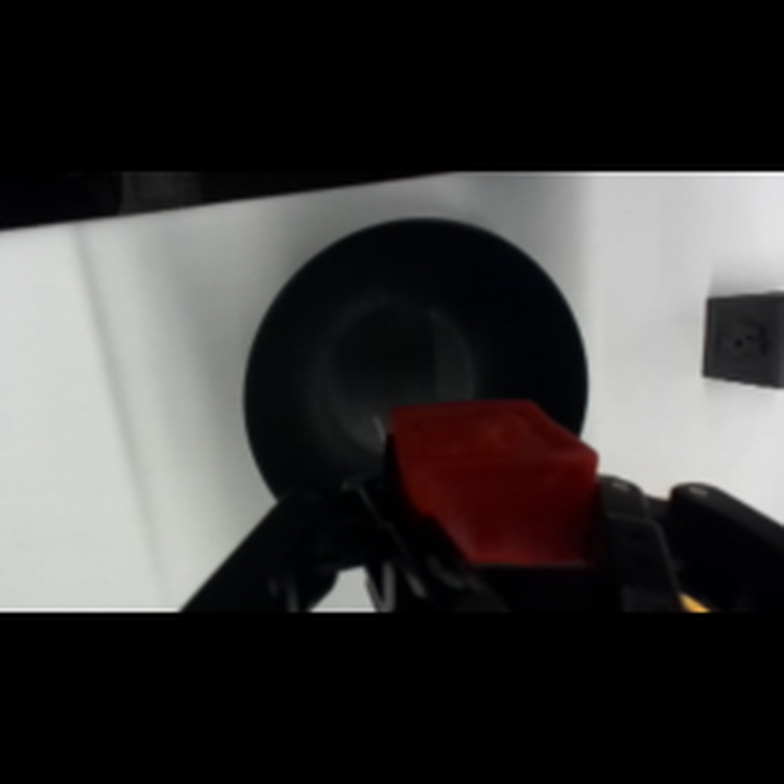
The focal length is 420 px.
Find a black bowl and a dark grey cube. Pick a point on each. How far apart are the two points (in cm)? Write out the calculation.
Black bowl: pixel (351, 358), depth ~ 26.3 cm
Dark grey cube: pixel (747, 337), depth ~ 27.2 cm
Gap in the image plane ~ 25.4 cm
Depth gap = 27.2 - 26.3 = 0.9 cm
Total distance = sqrt(gap in the image plane**2 + depth gap**2) = sqrt(25.4**2 + 0.9**2) = 25.4 cm
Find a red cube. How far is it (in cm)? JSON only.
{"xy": [495, 481], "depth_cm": 10.6}
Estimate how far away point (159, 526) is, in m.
0.267
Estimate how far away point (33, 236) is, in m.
0.231
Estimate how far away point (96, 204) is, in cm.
92.6
